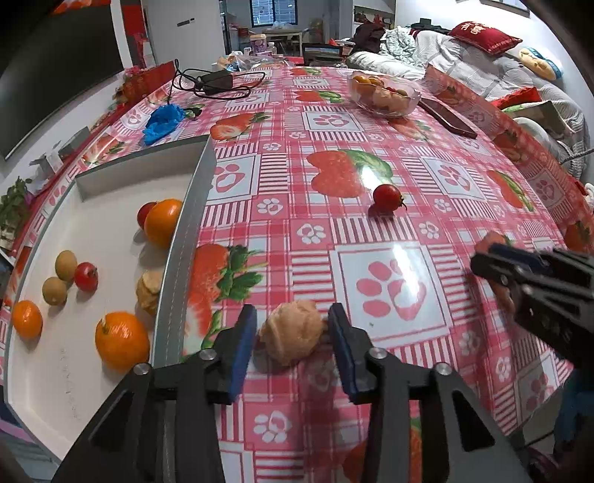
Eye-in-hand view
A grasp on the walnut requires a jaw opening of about 3.2 centimeters.
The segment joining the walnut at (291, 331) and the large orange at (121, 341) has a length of 9.0 centimeters.
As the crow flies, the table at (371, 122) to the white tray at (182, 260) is 29.6 centimeters.
